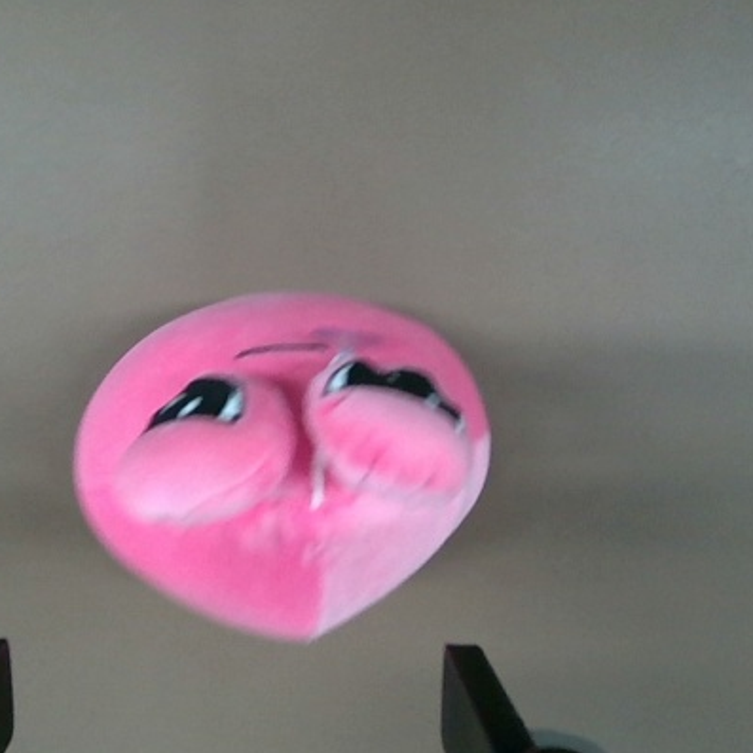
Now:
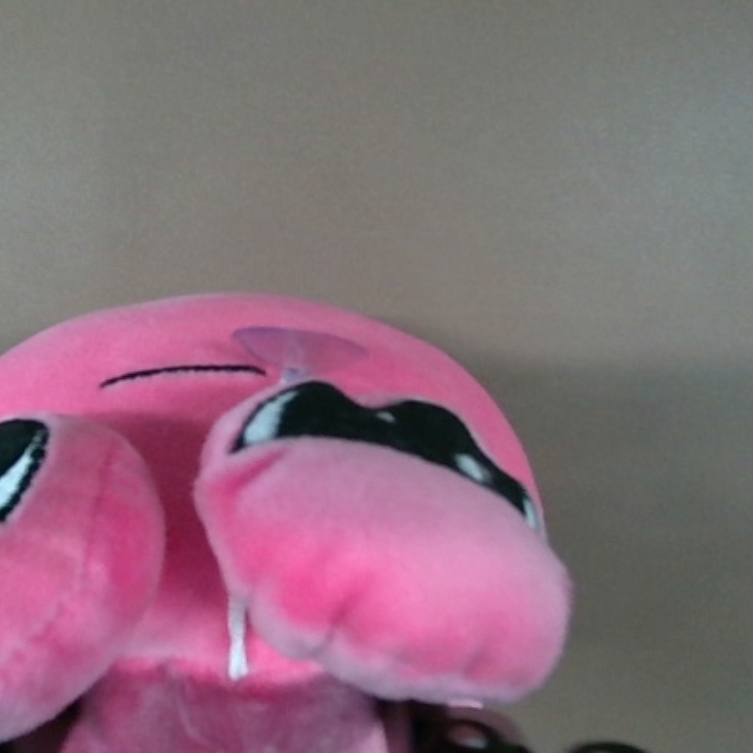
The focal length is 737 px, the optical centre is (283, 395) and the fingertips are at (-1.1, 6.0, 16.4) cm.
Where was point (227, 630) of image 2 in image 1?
[310, 486]
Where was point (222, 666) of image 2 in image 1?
[308, 503]
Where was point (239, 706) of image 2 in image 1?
[317, 521]
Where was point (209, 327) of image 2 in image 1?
[294, 322]
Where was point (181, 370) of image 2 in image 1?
[281, 347]
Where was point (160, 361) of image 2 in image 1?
[268, 341]
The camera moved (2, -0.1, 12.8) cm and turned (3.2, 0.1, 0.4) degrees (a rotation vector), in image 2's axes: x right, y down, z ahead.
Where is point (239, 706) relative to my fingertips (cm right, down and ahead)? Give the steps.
In image 1: (317, 521)
Lens distortion: small
Without the rotation = (317, 521) rotated by (-3.2, -0.1, -0.4) degrees = (317, 564)
Disparity in y = 564 − 706 = -142 px
Pixels from centre = 564 − 395 = 169 px
Depth = (focal length × move down − pixels from centre × move ahead) / disparity = (737 × (-0.1) − 169 × 12.8) / (-142) = (-73.7 − 2163.2) / (-142) = -2236.9 / (-142) = 15.8 cm
Right of the camera = (x − centre x) × depth / focal length = (239 − 283) × 15.8 / 737 = -0.9 cm
Down from the camera = (y − centre y) × depth / focal length = (706 − 395) × 15.8 / 737 = 6.7 cm
From the fingertips = (right, down, depth) − fingertips = (-0.9, 6.7, 15.8) − (-1.1, 6.0, 16.4) = (0.2, 0.7, -0.6) cm
Is that point where the fingertips would close? yes
